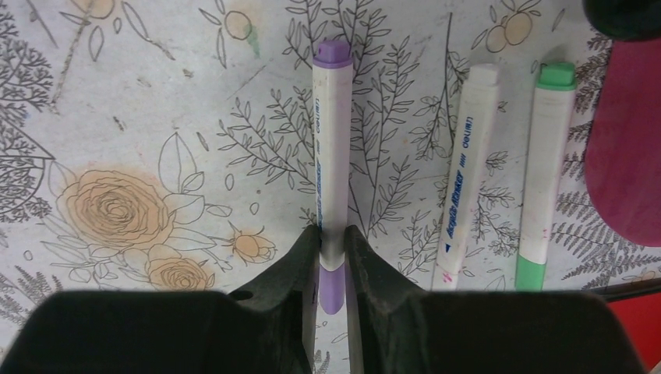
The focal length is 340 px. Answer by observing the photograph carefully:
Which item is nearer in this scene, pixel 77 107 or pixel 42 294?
pixel 77 107

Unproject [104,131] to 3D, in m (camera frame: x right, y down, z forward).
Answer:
(-0.081, -0.021, 0.118)

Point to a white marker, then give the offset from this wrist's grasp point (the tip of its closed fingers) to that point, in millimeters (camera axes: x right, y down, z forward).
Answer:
(468,179), offset (54, -23, -17)

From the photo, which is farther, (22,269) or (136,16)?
(22,269)

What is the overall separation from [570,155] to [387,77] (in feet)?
0.297

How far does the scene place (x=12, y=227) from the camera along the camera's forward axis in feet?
0.439

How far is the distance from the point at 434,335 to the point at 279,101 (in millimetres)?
103

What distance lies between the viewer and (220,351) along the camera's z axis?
0.107ft

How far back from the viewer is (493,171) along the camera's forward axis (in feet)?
0.473

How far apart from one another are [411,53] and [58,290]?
18.3 centimetres

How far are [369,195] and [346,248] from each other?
0.098 feet

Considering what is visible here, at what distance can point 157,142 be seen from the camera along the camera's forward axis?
122mm

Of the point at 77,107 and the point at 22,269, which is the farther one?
the point at 22,269

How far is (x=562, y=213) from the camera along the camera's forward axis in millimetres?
161

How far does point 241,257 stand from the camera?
0.154 metres

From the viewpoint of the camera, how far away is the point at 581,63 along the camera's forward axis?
4.86 inches

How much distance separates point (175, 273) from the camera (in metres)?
0.155

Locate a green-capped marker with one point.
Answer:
(546, 172)

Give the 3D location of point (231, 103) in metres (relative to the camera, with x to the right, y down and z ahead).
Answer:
(-0.036, -0.031, 0.118)
